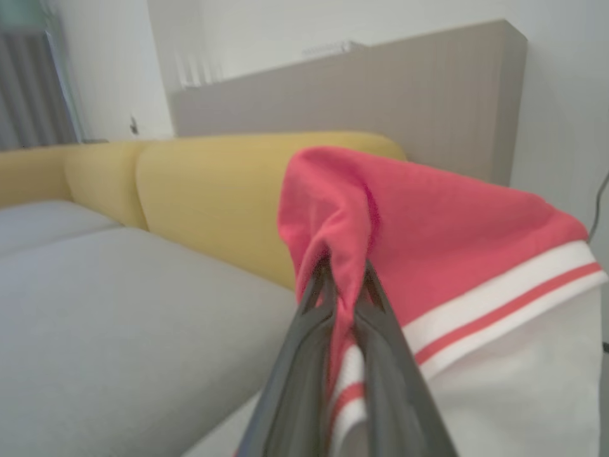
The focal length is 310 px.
Which has more distance from the camera: the spot at pixel x=261, y=251 or the spot at pixel x=235, y=79? Answer: the spot at pixel x=235, y=79
Can you tell how far the spot at pixel x=32, y=113 is from the camera? Answer: 273.6 cm
Tell me whether the spot at pixel x=77, y=254 is closer to the camera than the spot at pixel x=91, y=314. (Y/N) Answer: N
